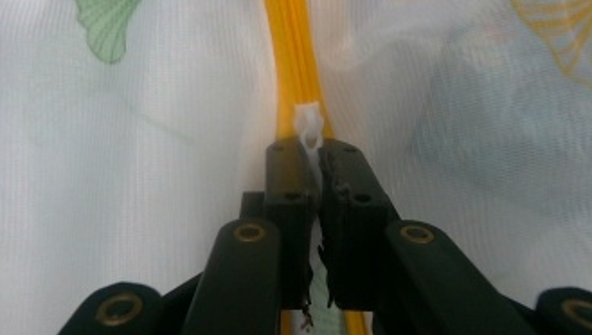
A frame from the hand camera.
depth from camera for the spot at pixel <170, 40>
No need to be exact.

Approximately 11 cm.

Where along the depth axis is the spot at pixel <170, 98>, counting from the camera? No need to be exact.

Approximately 10 cm.

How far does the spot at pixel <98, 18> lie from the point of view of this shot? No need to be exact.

Approximately 10 cm.

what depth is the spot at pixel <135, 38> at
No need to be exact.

Approximately 11 cm.

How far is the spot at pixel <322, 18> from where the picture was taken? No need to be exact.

Approximately 11 cm.

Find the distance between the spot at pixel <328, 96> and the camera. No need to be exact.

Approximately 11 cm.

